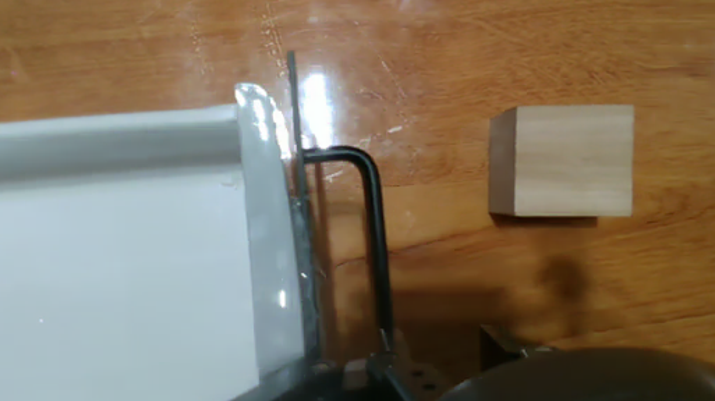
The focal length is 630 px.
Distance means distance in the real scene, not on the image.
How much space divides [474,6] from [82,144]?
0.841 ft

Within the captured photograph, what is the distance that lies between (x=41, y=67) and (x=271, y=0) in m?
0.145

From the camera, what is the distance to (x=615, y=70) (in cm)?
39.2

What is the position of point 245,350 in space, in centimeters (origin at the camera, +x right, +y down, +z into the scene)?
(-4.9, 6.6, 27.8)

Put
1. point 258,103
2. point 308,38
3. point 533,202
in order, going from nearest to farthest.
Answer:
point 258,103 → point 533,202 → point 308,38

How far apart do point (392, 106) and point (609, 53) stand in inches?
5.36

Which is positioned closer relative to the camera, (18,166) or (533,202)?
(18,166)

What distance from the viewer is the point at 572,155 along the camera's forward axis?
33.2cm

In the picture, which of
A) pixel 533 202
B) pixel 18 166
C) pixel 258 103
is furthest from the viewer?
pixel 533 202

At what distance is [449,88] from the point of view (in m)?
0.387

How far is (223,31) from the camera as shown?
1.246ft

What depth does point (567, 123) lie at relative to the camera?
1.089 ft

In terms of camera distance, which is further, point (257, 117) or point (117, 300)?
point (117, 300)

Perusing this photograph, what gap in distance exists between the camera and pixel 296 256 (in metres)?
0.199

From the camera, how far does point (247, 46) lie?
381 millimetres

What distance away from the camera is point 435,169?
38.7cm

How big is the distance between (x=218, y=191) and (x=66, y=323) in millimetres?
88

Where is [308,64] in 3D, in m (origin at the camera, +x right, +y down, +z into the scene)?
(-0.030, -0.083, 0.383)

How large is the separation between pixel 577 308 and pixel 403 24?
20.4 centimetres

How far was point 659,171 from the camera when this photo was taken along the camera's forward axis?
1.294 ft

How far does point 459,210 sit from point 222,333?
0.569ft

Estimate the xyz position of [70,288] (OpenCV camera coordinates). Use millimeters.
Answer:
(-126, 39, 274)

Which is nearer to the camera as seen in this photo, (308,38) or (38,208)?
(38,208)
